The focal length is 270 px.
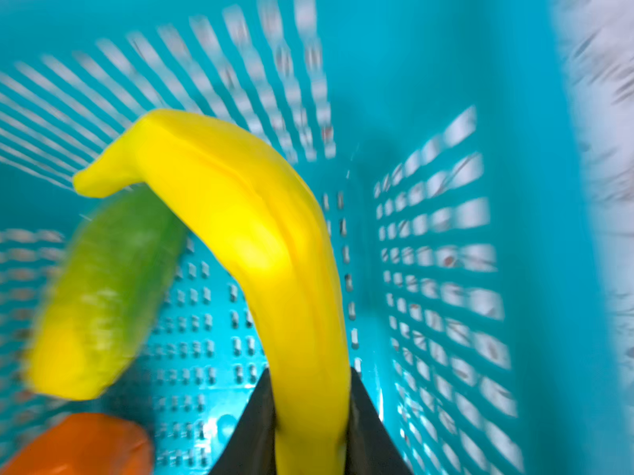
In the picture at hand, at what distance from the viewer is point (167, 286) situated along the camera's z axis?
0.523ft

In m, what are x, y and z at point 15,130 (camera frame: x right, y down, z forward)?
(-0.131, -0.043, 0.110)

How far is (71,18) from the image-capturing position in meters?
0.073

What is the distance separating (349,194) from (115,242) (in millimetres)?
127

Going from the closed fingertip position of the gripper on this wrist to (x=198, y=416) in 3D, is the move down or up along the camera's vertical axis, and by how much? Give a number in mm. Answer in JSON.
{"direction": "down", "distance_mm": 58}

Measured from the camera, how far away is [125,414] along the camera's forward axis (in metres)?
0.175

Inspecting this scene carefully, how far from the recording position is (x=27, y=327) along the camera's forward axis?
0.501 feet

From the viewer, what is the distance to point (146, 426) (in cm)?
17.2

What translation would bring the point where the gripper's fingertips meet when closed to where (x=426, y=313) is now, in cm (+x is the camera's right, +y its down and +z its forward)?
(4.5, -2.2, 0.7)

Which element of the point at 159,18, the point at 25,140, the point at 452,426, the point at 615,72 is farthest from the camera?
the point at 615,72

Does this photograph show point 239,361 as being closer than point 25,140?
No

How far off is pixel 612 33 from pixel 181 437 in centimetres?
33.5

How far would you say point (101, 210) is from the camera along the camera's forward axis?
138 mm

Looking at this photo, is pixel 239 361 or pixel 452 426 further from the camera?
pixel 239 361

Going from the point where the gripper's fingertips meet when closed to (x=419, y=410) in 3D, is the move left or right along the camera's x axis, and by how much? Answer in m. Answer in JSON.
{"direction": "right", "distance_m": 0.048}

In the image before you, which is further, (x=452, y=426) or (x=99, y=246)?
(x=99, y=246)

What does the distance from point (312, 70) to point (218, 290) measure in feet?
0.428

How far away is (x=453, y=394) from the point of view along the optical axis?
0.091 metres

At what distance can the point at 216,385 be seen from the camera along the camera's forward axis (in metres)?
0.167

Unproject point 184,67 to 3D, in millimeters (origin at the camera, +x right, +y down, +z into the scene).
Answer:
(-46, -55, 90)

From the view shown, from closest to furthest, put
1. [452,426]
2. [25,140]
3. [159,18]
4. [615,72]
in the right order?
[159,18] < [452,426] < [25,140] < [615,72]

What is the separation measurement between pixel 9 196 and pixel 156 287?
0.306 ft

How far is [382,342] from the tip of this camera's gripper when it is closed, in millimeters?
70

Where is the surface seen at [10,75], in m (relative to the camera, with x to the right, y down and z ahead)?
(-0.105, -0.052, 0.086)

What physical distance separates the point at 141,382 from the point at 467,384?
191 millimetres

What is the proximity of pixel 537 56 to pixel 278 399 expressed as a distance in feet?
0.303

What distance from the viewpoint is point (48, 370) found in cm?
13.3
